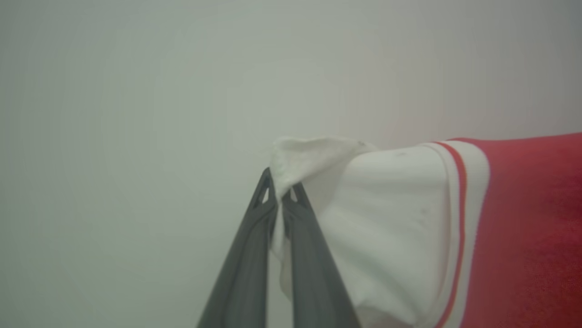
The front-to-back separation from point [504, 50] back to point [47, 194] is 1.4 inches.
As far as I can tell, point [42, 207] is 10.1 inches from the camera.
The z-distance from the camera to point [89, 176] is 9.8 inches.
In this image, the depth of point [477, 128] is roughly 9.0 inches.
The distance between the camera and point [526, 65] comes out to 8.8 inches.
From the viewpoint of this photo, point [65, 28] is 9.4 inches away.
